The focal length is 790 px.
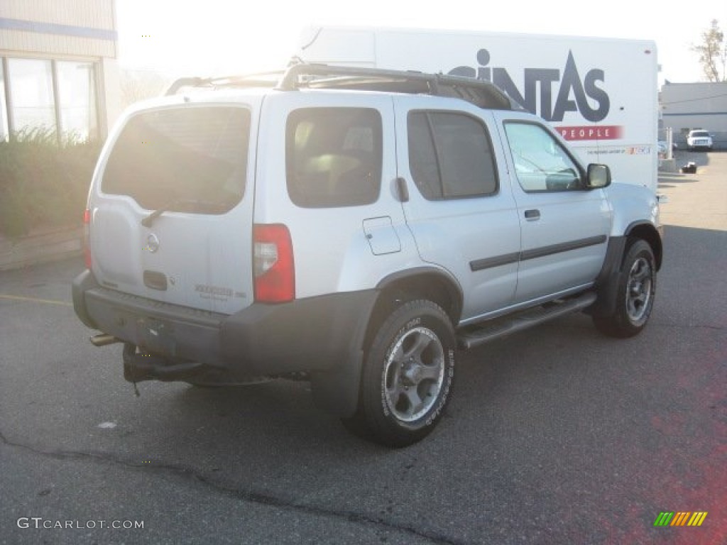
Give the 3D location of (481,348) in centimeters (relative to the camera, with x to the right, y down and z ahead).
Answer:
(94, 61, 628)

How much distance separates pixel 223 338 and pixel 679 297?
5.74m

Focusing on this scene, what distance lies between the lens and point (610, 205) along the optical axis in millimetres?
6012

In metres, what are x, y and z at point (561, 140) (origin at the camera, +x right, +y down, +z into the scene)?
(1.43, -0.95, 5.67)

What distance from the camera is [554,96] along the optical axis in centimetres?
1172

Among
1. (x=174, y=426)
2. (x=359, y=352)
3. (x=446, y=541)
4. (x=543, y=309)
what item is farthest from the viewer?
(x=543, y=309)

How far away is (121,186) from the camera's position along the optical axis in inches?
174

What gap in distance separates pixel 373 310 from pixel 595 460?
1377mm

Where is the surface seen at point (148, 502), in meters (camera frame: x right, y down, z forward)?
(-1.00, 1.07, 3.66)

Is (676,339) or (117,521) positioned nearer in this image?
(117,521)

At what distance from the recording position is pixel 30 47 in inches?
601

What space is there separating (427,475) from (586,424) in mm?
1138

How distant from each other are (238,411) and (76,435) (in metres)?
0.95

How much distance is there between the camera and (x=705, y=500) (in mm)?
3609

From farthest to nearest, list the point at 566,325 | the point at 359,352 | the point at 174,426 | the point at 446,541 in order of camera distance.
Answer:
the point at 566,325 > the point at 174,426 > the point at 359,352 > the point at 446,541

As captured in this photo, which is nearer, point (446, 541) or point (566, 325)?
point (446, 541)

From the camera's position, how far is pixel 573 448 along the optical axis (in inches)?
165

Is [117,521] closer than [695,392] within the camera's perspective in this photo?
Yes

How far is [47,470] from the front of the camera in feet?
13.2

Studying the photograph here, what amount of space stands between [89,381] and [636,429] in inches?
142

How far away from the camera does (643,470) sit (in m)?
3.91

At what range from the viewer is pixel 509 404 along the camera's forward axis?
4.91 m

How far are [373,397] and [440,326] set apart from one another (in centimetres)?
64
